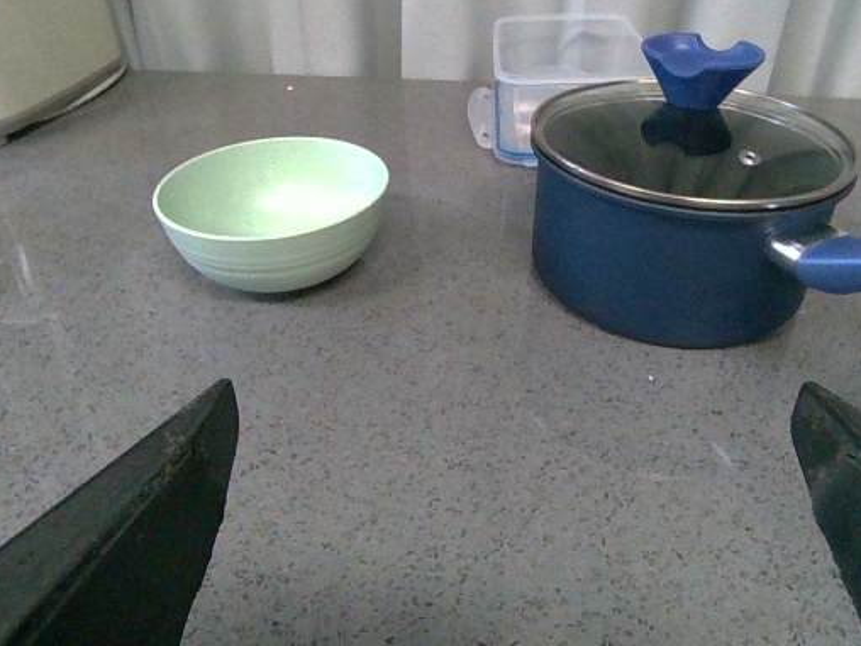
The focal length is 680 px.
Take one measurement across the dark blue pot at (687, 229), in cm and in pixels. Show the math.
Real size: about 14.7 cm
Endpoints: (757, 46), (761, 338)
Size in pixels = sqrt((761 - 757)^2 + (338 - 46)^2) = 292 px
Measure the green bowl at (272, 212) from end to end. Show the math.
Real size: about 11.8 cm
Endpoints: (161, 224), (384, 208)
Size in pixels = sqrt((384 - 161)^2 + (224 - 208)^2) = 224 px
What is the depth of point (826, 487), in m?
0.092
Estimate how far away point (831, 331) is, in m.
0.360
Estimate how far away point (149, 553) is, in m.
0.076
